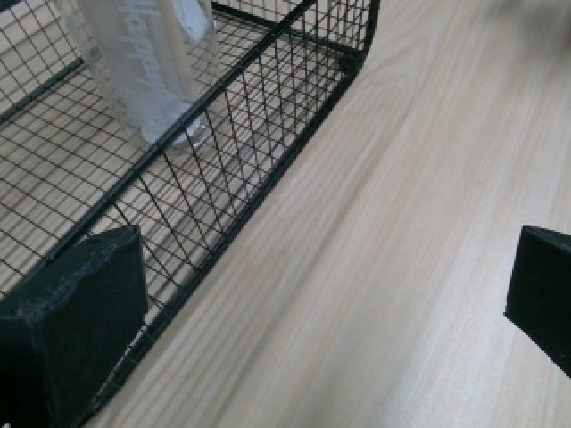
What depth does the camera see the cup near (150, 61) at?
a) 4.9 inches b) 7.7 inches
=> b) 7.7 inches
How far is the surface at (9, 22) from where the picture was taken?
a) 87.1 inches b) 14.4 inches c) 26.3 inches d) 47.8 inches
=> b) 14.4 inches
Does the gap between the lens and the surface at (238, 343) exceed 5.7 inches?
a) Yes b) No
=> a) Yes
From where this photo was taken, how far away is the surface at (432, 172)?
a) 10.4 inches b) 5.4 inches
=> a) 10.4 inches
